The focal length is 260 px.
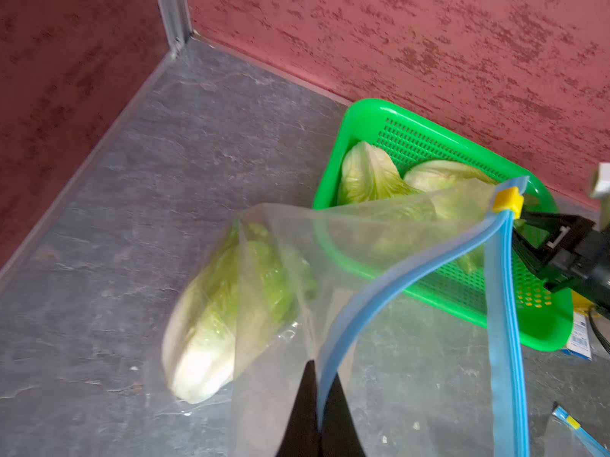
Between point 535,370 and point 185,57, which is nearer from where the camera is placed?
point 535,370

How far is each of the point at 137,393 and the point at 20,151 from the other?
296 millimetres

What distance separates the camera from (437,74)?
0.441 metres

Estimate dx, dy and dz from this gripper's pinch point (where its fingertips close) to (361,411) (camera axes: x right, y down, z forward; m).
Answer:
(0.068, 0.168, 0.229)

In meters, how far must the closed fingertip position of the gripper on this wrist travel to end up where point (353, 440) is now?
0.034

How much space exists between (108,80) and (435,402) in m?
0.650

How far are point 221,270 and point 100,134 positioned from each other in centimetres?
32.4

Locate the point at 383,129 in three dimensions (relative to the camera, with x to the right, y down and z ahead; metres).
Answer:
(0.129, -0.152, 0.413)

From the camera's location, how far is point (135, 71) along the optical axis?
1.490 feet

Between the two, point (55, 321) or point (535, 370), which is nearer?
point (55, 321)

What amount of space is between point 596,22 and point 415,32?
0.231m

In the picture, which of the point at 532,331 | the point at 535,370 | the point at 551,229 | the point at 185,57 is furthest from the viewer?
the point at 185,57

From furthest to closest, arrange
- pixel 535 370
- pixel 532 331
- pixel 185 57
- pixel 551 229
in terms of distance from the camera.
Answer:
1. pixel 185 57
2. pixel 535 370
3. pixel 532 331
4. pixel 551 229

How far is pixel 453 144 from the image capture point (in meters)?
0.397

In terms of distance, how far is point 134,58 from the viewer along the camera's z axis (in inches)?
17.43

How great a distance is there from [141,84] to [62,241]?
0.970 feet

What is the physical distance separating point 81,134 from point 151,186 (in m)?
0.132

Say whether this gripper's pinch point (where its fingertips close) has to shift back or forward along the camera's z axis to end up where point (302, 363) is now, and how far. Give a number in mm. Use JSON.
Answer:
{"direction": "forward", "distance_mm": 206}

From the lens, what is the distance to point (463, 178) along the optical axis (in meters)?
0.398

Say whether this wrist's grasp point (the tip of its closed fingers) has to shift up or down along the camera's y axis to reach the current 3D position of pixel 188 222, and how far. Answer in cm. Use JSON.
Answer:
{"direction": "up", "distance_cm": 5.8}

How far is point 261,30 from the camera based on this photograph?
47.5cm

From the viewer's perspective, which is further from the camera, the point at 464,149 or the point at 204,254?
the point at 464,149

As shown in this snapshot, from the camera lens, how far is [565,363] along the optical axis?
40.6 cm

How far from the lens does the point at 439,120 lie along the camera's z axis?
51.5 cm

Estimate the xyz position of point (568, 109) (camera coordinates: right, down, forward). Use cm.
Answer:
(46.2, -19.6, 42.0)

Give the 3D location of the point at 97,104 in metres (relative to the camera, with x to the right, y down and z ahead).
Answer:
(-0.309, -0.174, 0.403)

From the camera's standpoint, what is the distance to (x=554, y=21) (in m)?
0.333
